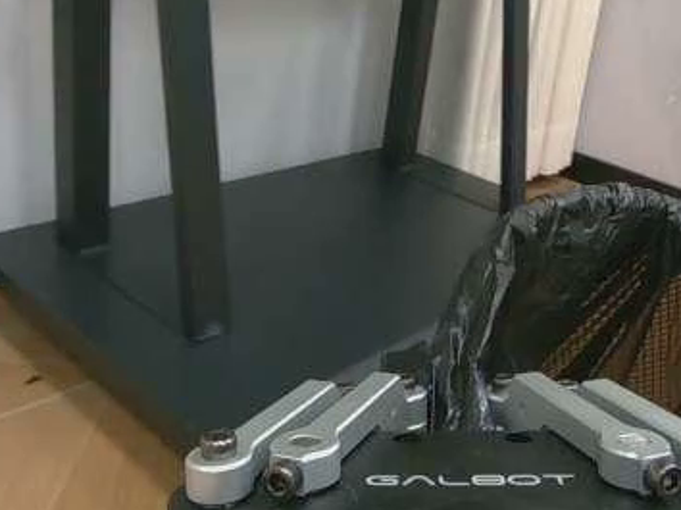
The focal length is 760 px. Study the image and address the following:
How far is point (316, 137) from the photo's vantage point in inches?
47.01

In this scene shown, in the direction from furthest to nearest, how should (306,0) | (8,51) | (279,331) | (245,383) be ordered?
1. (306,0)
2. (8,51)
3. (279,331)
4. (245,383)

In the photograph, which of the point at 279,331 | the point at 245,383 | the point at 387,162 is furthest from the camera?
the point at 387,162

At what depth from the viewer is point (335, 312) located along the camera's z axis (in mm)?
779

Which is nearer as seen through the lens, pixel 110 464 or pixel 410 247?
pixel 110 464

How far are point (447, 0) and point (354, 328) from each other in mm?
630

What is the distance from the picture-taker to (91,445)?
2.312 feet

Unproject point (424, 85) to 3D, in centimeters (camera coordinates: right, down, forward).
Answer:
(12.8, -25.9, 114.1)

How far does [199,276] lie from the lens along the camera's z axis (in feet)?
2.235

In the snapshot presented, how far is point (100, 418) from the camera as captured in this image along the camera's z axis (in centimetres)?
73.8

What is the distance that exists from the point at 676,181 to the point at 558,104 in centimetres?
26.6

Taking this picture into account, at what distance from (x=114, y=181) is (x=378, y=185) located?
36.6cm

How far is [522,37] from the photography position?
98.1 cm

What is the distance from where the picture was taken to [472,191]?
112.8cm

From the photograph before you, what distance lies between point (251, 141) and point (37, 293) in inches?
17.25

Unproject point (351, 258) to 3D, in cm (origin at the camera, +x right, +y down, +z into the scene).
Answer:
(1.3, 0.4, 89.0)

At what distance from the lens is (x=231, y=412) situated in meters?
0.623

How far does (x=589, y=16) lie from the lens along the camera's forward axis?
1331 mm

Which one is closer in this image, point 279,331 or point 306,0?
point 279,331

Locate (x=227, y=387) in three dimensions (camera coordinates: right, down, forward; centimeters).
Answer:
(-9.2, 10.9, 65.1)

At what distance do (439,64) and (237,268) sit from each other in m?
0.549

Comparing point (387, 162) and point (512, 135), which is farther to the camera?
point (387, 162)

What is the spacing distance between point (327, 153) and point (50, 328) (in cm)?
59.8
